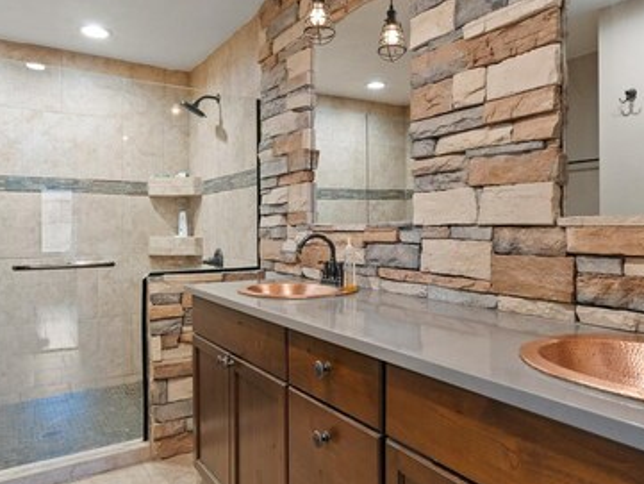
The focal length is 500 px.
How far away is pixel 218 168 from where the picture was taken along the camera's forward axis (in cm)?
354

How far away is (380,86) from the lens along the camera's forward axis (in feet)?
6.82

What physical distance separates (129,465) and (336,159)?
1870mm

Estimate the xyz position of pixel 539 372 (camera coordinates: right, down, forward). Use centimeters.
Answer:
(39, 23, 85)

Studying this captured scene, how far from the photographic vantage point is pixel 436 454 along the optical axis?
977 mm

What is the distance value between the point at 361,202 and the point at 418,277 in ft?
1.72

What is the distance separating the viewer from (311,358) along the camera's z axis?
1391 mm

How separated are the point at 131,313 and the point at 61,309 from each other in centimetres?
38

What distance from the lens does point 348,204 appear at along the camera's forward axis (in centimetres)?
230

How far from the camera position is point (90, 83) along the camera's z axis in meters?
3.55

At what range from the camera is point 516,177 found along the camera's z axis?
4.67ft

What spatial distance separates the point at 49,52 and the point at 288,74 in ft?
6.64

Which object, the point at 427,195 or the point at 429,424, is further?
the point at 427,195

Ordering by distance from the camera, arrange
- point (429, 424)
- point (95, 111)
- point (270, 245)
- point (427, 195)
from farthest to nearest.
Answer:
point (95, 111) → point (270, 245) → point (427, 195) → point (429, 424)

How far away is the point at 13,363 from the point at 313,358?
2463mm

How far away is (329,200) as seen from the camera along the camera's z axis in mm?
2425

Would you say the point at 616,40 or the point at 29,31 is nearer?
the point at 616,40

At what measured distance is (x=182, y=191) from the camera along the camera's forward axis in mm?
3691

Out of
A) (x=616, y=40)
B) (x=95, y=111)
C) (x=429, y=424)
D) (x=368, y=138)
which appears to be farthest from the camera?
(x=95, y=111)

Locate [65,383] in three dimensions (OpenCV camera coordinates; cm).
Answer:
(-150, 84, 319)

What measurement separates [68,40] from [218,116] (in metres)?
1.11

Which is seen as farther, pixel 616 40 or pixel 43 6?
pixel 43 6

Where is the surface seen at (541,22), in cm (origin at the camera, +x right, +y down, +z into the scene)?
(62, -61, 134)
